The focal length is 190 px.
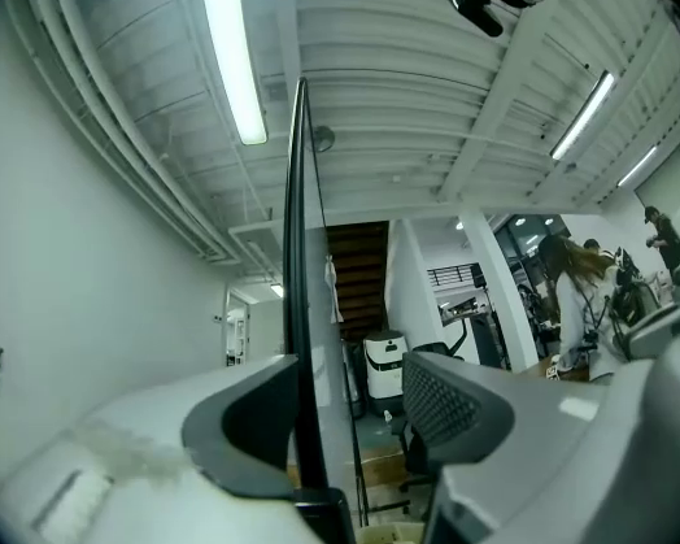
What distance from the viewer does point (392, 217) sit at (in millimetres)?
2235

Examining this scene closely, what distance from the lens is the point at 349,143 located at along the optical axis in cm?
152.9

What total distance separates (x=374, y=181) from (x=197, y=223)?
1966 mm

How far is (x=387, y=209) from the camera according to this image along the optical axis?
210.2cm

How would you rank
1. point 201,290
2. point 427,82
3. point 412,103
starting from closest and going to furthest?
point 427,82
point 412,103
point 201,290

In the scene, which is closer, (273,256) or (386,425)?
(386,425)

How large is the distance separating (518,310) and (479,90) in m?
2.162

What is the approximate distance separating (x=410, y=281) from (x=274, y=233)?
68.49 inches

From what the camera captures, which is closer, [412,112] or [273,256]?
[412,112]

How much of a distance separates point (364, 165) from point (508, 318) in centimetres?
222.5

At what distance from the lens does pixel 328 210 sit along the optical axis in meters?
2.047

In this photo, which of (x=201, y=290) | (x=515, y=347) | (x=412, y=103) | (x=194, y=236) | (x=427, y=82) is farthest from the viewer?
(x=201, y=290)

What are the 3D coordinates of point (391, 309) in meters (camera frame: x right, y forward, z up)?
(0.806, 3.031, -0.603)

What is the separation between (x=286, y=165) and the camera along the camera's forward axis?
167.8cm

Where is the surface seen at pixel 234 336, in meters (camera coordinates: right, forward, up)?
(-1.970, 3.375, -1.243)

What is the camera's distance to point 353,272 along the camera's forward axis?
295.1cm

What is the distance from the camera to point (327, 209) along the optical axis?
206.0 centimetres

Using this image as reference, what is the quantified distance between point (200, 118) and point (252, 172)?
26.82 inches

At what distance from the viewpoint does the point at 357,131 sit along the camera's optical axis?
1.431 meters

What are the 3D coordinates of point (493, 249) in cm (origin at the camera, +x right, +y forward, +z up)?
(177.7, 190.3, 22.3)

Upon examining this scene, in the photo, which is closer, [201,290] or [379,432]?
[379,432]

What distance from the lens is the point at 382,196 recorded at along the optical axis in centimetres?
212.5

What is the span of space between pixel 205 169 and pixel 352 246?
1.966 metres
